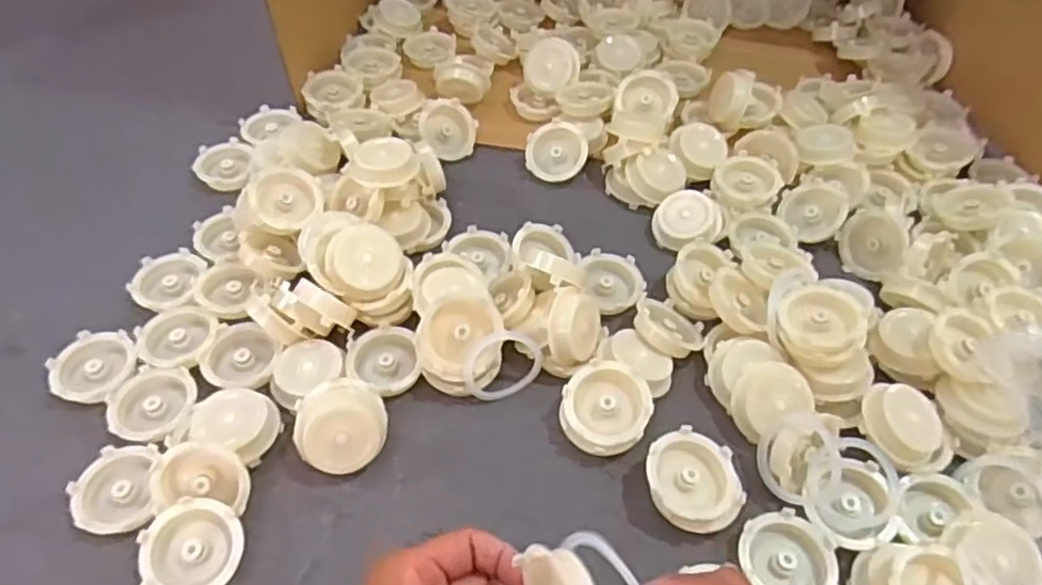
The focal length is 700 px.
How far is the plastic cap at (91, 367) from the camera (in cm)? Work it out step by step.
Edge pixels: (45, 366), (135, 366)
Actual size ≈ 6.6 cm
Apparent size = 135 − 45 = 90 px
Depth = focal length × actual size ÷ apparent size = 700 × 6.6 ÷ 90 = 51.3 cm
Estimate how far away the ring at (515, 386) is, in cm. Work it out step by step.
Edge pixels: (463, 365), (542, 365)
Actual size ≈ 5.7 cm
Apparent size = 542 − 463 = 79 px
Depth = focal length × actual size ÷ apparent size = 700 × 5.7 ÷ 79 = 50.5 cm
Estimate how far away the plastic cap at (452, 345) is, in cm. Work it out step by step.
Edge pixels: (459, 292), (459, 397)
Actual size ≈ 7.5 cm
Apparent size = 397 − 292 = 105 px
Depth = focal length × actual size ÷ apparent size = 700 × 7.5 ÷ 105 = 50.0 cm
